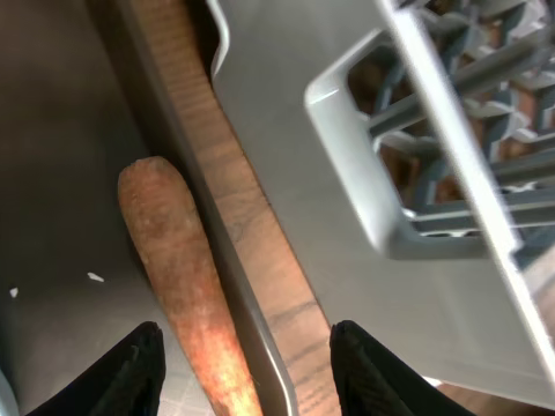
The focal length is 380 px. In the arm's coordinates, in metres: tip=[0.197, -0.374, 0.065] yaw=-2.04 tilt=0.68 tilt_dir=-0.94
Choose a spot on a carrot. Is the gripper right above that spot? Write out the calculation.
Carrot: at (155, 198)
Going straight down, the gripper lands at: (197, 315)
Gap right in the image ≈ -0.017 m
Gap up in the image ≈ 0.043 m
Image right, in the arm's axes = (cos(yaw), sin(yaw)) = (cos(-2.04), sin(-2.04)) = (-0.452, -0.892)
Image up, in the arm's axes = (-sin(yaw), cos(yaw)) = (0.892, -0.452)
Move = gap right × image right + gap up × image up = -0.017 × (-0.452, -0.892) + 0.043 × (0.892, -0.452) = (0.046, -0.004) m
Target = tip + move = (0.197, -0.374) + (0.046, -0.004) = (0.243, -0.378) m
Length of the move = √(0.046² + (-0.004)²) = 0.046 m
Lined up (within 0.02 m)? 0.046 ≥ 0.02, so no
